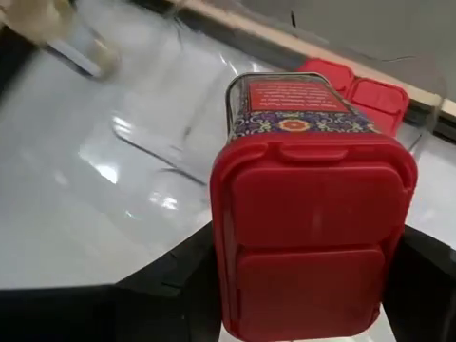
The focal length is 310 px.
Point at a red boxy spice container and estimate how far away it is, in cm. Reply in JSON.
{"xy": [314, 223], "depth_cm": 7.2}
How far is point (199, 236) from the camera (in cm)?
8.4
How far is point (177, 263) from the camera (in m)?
0.07
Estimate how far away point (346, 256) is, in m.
0.08
